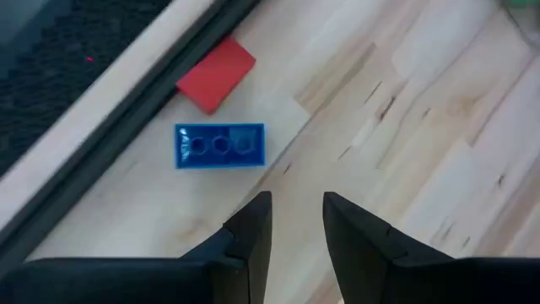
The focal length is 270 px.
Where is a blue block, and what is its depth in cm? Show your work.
Pixel: (218, 145)
Edges: (175, 146), (265, 146)
Size in pixels = 265 - 175 = 90 px
True size: about 6.4 cm
Distance from the camera = focal length * true size / size in pixels = 270 * 6.4 / 90 = 19.2 cm
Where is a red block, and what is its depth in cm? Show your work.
Pixel: (218, 75)
Edges: (202, 59), (232, 89)
Size in pixels = sqrt((232 - 202)^2 + (89 - 59)^2) = 42 px
True size: about 3.0 cm
Distance from the camera = focal length * true size / size in pixels = 270 * 3.0 / 42 = 19.3 cm
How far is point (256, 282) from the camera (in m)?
0.07
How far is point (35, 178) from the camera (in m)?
0.18
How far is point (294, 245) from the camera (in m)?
0.24
